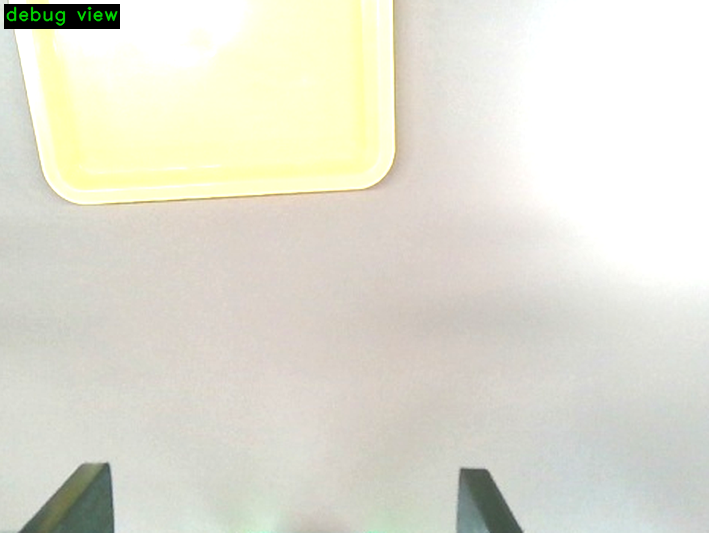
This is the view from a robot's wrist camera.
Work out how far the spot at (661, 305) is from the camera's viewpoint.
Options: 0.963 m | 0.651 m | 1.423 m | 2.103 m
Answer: 0.651 m
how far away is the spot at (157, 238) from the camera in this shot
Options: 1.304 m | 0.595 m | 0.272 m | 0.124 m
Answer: 0.595 m
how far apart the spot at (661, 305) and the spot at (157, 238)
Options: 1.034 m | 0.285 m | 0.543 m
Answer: 0.543 m
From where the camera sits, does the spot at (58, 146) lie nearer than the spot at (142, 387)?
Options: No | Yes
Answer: Yes
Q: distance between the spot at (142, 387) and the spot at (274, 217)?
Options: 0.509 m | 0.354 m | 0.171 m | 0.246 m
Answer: 0.246 m
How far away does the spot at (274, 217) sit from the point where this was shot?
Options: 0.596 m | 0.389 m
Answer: 0.596 m
